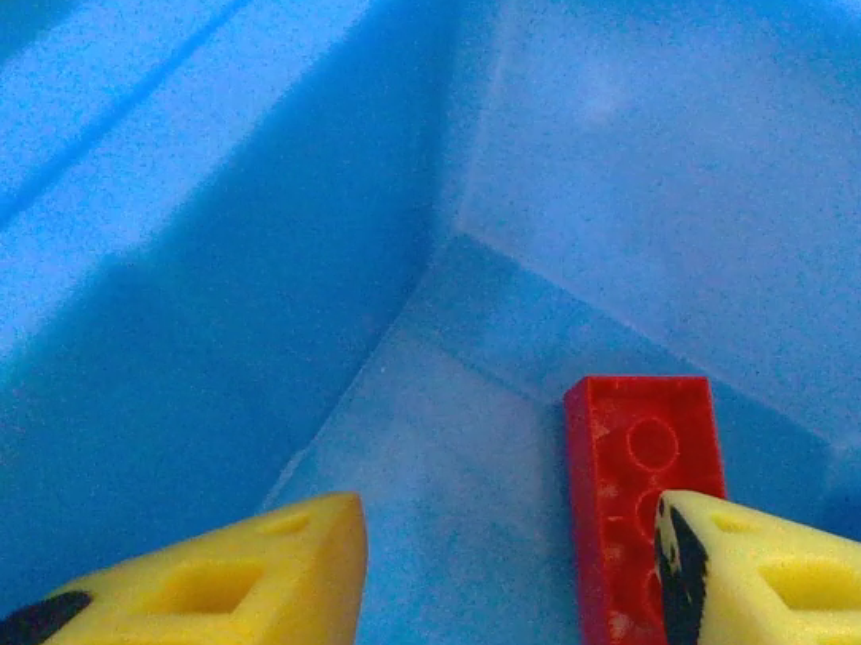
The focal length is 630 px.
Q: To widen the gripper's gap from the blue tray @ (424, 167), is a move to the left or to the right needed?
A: right
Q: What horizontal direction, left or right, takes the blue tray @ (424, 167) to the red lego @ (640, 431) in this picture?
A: right
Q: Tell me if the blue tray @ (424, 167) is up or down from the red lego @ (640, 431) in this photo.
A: up
